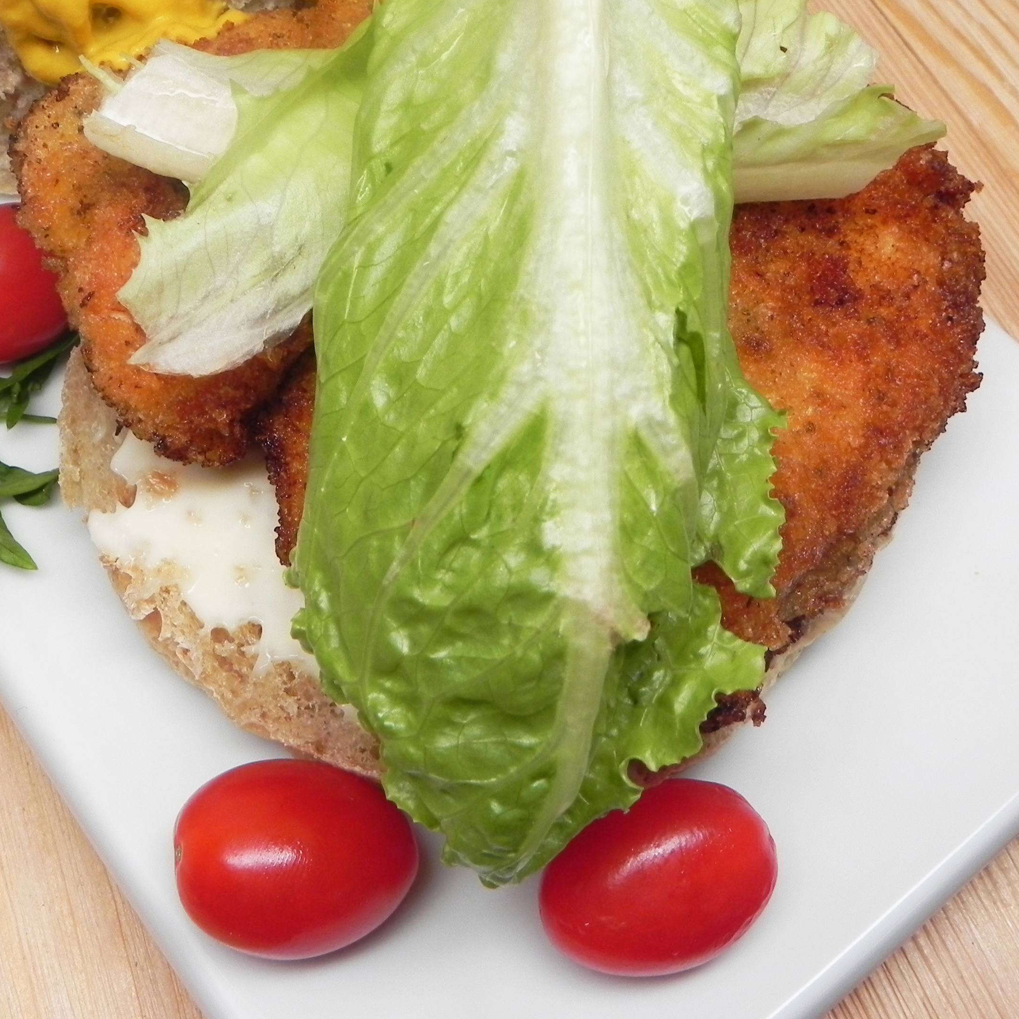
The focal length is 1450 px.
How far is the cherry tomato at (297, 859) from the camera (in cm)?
19.9
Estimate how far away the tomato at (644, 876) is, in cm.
19.8
